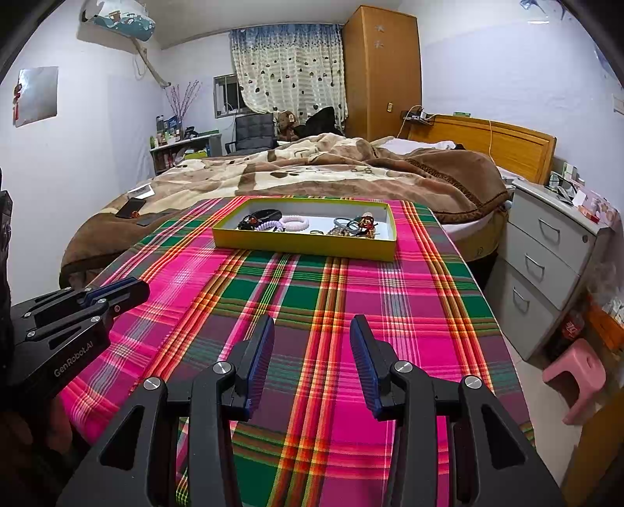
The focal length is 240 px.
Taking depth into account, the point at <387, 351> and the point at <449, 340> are 16 centimetres apart.
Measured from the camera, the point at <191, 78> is 197 centimetres away.
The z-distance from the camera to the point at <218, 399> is 6 centimetres.
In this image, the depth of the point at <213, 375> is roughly 7 centimetres.
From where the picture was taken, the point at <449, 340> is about 20 centimetres away.
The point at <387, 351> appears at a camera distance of 9 centimetres.
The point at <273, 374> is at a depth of 18 centimetres.
